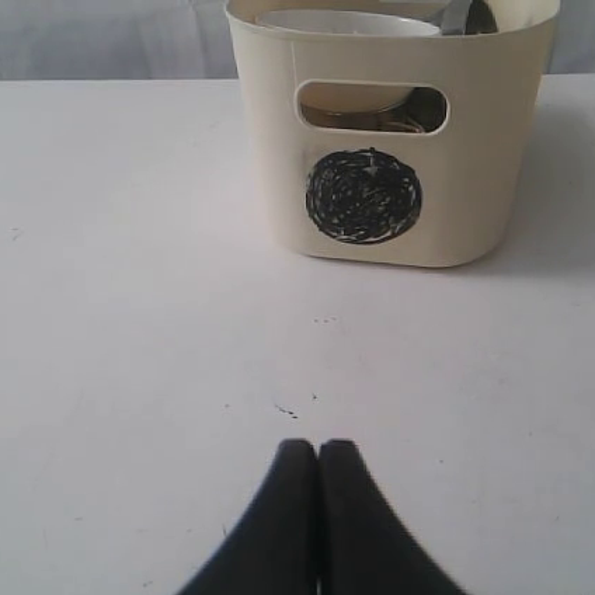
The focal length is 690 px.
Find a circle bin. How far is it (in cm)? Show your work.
Position in the image: (417, 199)
Edges: (250, 133), (528, 133)
Apparent span = 528 - 250 = 278 px
Physical span ≈ 15.2 cm
Distance from the camera = focal length × physical span / apparent span = 690 × 15.2 / 278 = 37.7 cm
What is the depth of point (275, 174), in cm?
40.0
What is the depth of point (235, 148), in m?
0.57
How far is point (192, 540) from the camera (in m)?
0.28
